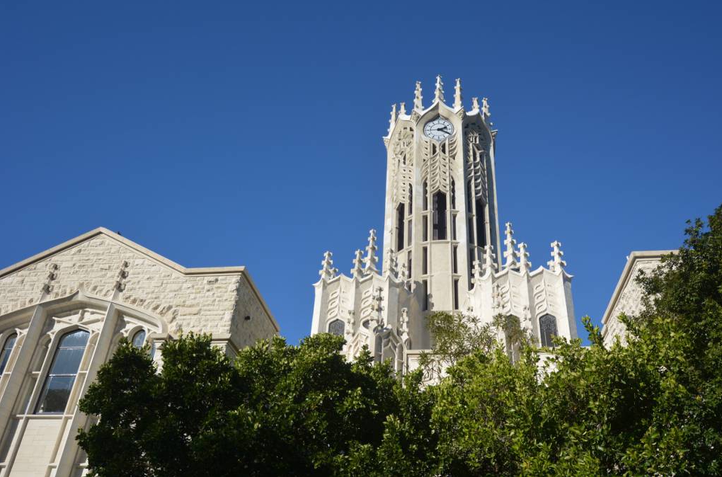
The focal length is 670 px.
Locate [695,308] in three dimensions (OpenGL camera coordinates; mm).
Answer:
(7370, -1552, -14743)

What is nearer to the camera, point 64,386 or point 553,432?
point 553,432

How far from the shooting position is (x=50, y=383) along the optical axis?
1586 cm

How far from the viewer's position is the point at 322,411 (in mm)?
12971

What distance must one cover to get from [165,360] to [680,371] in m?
9.40

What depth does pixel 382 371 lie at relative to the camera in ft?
49.3

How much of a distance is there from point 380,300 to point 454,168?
22203 millimetres

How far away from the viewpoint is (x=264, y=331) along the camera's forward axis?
700 inches

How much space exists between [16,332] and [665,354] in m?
14.9

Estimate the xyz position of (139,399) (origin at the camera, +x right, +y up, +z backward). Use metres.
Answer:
(-4.07, -2.95, -12.29)

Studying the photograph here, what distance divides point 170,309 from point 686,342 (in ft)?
36.8

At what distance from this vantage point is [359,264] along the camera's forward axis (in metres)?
48.3

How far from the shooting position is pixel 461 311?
46401 mm

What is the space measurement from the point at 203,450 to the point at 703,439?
322 inches

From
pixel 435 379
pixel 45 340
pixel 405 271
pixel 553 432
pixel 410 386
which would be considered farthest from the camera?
pixel 405 271

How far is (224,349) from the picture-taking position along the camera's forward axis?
49.8 feet

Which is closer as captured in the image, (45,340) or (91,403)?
(91,403)

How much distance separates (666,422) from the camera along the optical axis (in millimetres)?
11027

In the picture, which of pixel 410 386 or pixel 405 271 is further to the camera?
pixel 405 271

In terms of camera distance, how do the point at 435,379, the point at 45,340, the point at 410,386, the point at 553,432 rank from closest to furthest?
the point at 553,432 < the point at 410,386 < the point at 45,340 < the point at 435,379

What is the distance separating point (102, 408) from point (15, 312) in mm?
6247

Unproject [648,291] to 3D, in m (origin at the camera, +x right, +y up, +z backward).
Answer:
(7.22, -1.34, -16.84)

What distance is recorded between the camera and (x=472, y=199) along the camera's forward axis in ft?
181
